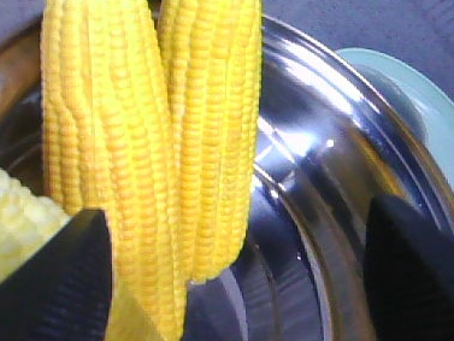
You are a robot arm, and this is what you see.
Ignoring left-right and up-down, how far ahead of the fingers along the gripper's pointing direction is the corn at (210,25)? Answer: 138 mm.
